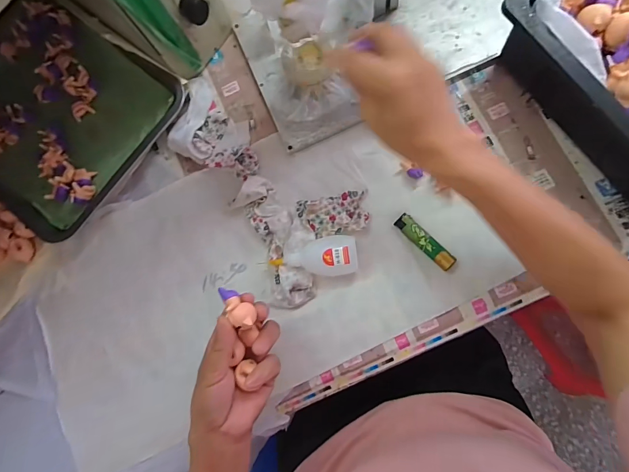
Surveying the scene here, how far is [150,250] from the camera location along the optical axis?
1.532 feet

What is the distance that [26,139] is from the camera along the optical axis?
0.491 m

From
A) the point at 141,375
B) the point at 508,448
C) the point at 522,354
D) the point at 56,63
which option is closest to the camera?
the point at 508,448

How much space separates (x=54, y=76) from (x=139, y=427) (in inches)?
18.88

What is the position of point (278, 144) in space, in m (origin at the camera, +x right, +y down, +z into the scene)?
(-0.045, -0.118, 0.462)

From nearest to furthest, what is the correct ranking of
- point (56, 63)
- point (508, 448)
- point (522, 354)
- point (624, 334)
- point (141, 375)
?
point (624, 334) < point (508, 448) < point (141, 375) < point (56, 63) < point (522, 354)

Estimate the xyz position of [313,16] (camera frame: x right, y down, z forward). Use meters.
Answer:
(-0.001, -0.200, 0.327)

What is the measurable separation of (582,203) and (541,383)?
802mm

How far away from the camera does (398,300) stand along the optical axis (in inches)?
16.38

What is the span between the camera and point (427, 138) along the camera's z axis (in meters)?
0.313

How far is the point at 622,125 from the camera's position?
321mm

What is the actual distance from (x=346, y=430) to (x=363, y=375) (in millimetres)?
103

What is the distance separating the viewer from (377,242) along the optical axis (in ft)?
1.401

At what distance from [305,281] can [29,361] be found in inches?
14.69

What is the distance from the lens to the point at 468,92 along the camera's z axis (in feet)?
1.443

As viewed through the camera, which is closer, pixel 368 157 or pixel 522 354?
pixel 368 157

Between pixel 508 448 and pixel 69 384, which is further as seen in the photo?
pixel 69 384

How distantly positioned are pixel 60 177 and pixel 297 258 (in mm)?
323

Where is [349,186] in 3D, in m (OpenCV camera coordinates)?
(0.044, -0.061, 0.446)

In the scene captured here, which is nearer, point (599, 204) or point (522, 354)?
point (599, 204)

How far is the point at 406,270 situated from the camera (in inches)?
16.54

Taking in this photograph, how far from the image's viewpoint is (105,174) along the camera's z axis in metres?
0.473

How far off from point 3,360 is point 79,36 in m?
0.446
